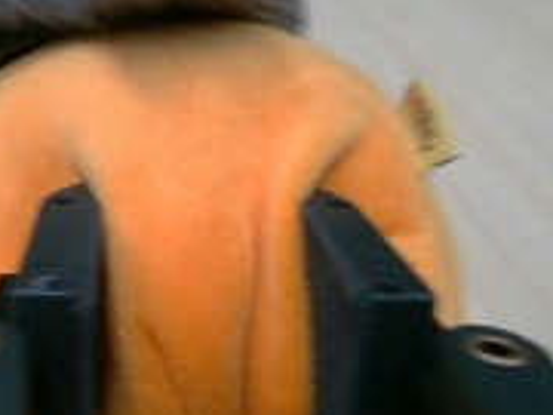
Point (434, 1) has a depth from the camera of 15.0 in.
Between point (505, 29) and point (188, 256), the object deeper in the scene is point (505, 29).
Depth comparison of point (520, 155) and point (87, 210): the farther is point (520, 155).
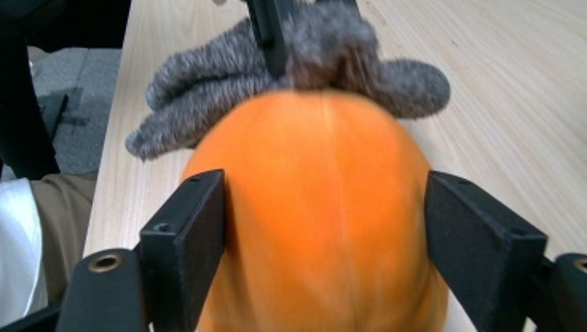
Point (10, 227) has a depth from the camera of 11.6 in.
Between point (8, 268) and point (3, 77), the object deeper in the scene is point (3, 77).
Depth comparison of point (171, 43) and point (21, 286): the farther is point (171, 43).
